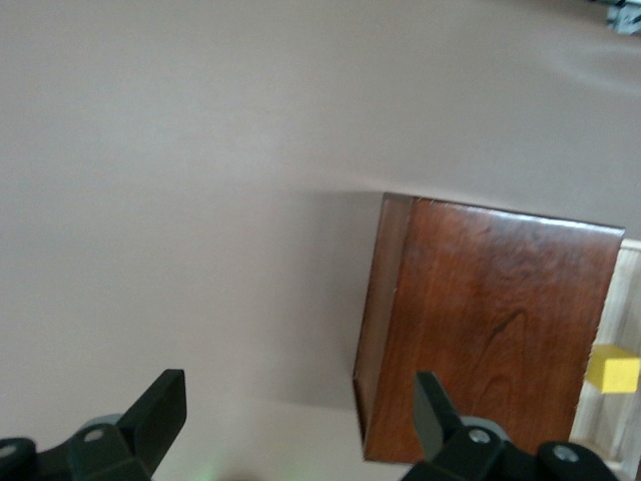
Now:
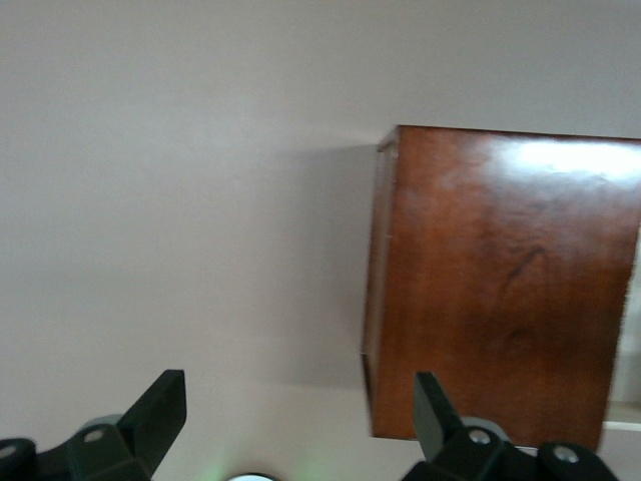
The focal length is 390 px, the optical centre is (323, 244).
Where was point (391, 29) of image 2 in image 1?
[405, 90]
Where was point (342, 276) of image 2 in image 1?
[341, 306]
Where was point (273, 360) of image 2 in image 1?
[271, 378]
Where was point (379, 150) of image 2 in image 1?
[384, 198]
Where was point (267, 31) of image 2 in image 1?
[294, 80]
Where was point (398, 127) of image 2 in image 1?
[411, 197]
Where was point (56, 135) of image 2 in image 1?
[84, 154]
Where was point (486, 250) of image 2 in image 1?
[477, 307]
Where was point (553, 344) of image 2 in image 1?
[526, 390]
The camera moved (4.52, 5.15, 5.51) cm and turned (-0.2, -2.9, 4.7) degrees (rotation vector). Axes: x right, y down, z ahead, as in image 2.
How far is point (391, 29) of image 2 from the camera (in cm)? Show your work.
In image 1: (405, 90)
Lens distortion: small
With the camera's turn undone = (405, 90) rotated by (0.2, 2.9, -4.7) degrees = (413, 80)
Disparity in y = 80 - 29 = 51 px
Pixels from centre = 80 - 244 = -164 px
Depth = (focal length * move down - pixels from centre * move ahead) / disparity = (390 * 5.15 - (-164) * 5.51) / 51 = (2008.5 - (-903.64)) / 51 = 2912.14 / 51 = 57.1 cm
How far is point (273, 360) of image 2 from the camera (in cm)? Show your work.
In image 1: (271, 378)
Lens distortion: small
With the camera's turn undone = (271, 378) rotated by (0.2, 2.9, -4.7) degrees = (302, 379)
Disparity in x = 302 - 273 = 29 px
Pixels from centre = 302 - 323 = -21 px
Depth = (focal length * move right - pixels from centre * move ahead) / disparity = (390 * 4.52 - (-21) * 5.51) / 29 = (1762.8 - (-115.71)) / 29 = 1878.51 / 29 = 64.8 cm
